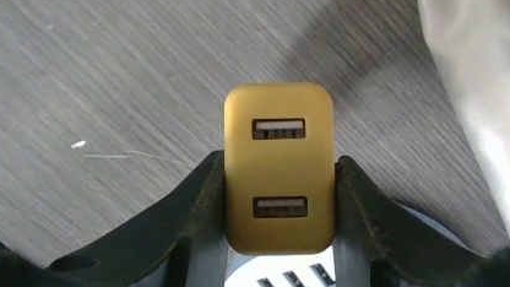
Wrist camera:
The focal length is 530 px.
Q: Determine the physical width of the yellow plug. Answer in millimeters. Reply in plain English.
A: Edge to edge, the yellow plug spans 25 mm.
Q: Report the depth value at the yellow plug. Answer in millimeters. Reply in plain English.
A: Along the camera's viewing axis, the yellow plug is 123 mm out.
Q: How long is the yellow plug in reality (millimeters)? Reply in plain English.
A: The actual length of the yellow plug is close to 39 mm.
